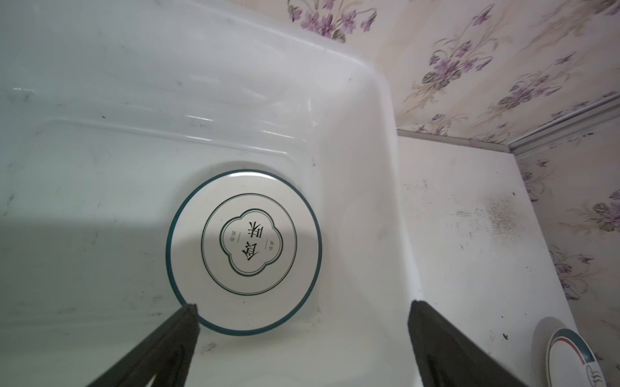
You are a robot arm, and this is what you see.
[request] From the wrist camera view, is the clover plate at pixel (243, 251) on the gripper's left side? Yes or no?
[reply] Yes.
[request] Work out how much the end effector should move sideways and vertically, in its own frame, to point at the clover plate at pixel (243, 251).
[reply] Go 7.5 cm left and 9.6 cm down.
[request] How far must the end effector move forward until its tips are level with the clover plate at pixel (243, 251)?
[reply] 15.0 cm ahead.
